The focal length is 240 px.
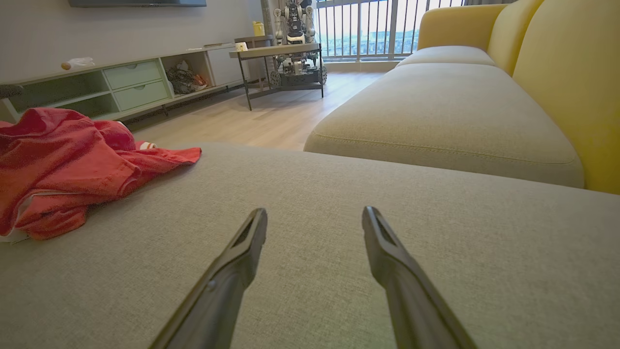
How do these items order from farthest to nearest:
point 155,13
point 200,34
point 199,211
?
1. point 200,34
2. point 155,13
3. point 199,211

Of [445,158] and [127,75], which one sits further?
[127,75]

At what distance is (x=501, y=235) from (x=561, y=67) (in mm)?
767

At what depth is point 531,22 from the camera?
975 mm

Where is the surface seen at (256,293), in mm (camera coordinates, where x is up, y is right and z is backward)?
(-71, -38, -171)

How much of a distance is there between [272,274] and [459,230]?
16.0 cm

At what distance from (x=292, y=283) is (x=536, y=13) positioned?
148.6cm

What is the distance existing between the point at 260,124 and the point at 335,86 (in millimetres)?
1369

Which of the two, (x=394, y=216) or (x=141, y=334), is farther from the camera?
(x=394, y=216)

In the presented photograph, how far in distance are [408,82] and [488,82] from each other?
26.3cm

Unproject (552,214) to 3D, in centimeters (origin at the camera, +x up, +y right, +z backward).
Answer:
(-1.9, 22.1, -21.1)

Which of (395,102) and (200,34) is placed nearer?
(395,102)

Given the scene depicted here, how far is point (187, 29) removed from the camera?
235.5 centimetres

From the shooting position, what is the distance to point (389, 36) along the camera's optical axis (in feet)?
10.67

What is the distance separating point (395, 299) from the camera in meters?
0.07

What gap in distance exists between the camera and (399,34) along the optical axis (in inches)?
125.90

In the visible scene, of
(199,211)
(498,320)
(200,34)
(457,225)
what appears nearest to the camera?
(498,320)

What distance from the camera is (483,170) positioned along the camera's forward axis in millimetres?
435

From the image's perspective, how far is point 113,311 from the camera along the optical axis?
17.2 cm

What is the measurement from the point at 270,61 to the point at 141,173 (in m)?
3.10

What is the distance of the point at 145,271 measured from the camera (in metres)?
0.20

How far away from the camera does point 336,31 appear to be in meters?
3.53

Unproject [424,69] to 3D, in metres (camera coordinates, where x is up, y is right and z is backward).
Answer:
(0.575, 0.521, -1.085)
